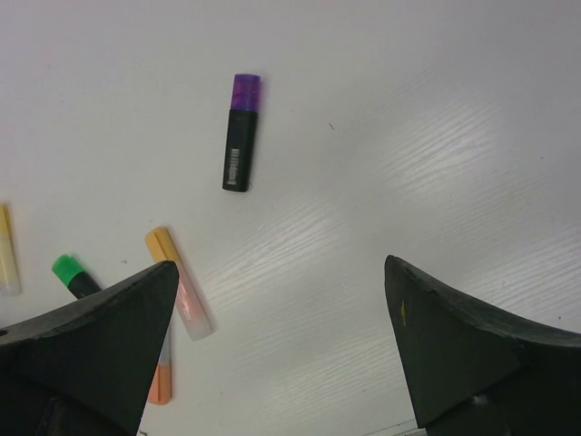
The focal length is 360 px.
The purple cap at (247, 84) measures 2.3 centimeters across.
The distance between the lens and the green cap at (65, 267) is 39.8 centimeters.
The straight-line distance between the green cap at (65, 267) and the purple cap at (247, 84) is 28.7 centimeters.
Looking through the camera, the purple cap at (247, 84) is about 31.5 centimeters away.
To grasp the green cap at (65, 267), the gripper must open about 2.6 centimeters.
